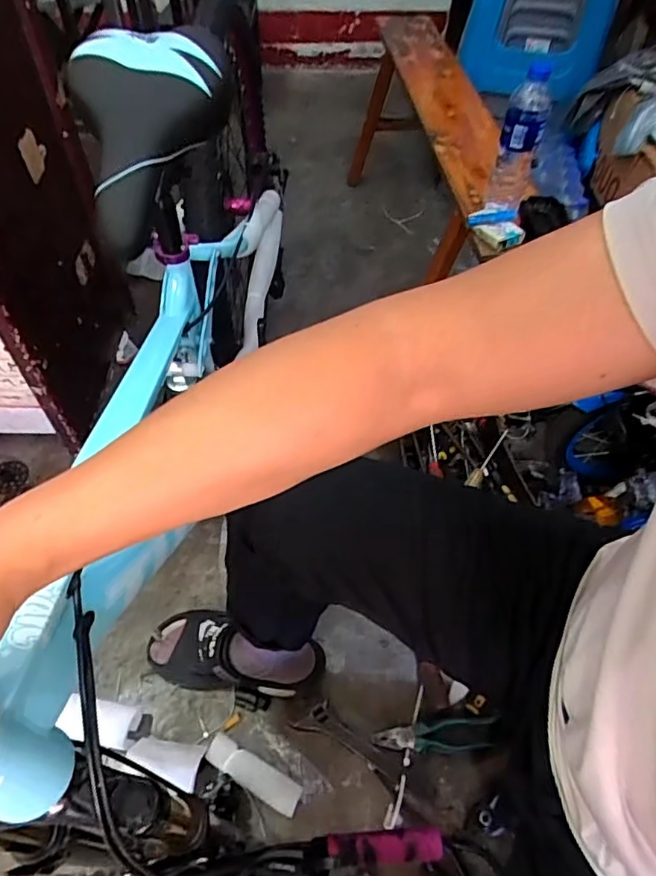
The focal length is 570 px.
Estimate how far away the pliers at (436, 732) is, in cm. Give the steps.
Edge pixels: (374, 734), (499, 734)
True size across the line of sight: about 18.7 cm
Apparent size = 499 - 374 = 125 px
Depth = focal length * true size / apparent size = 570 * 18.7 / 125 = 85.3 cm
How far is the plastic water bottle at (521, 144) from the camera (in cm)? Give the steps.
Edge pixels: (542, 57), (499, 211)
True size across the line of sight: about 26.7 cm
Apparent size = sqrt((542 - 499)^2 + (211 - 57)^2) = 160 px
Depth = focal length * true size / apparent size = 570 * 26.7 / 160 = 95.1 cm
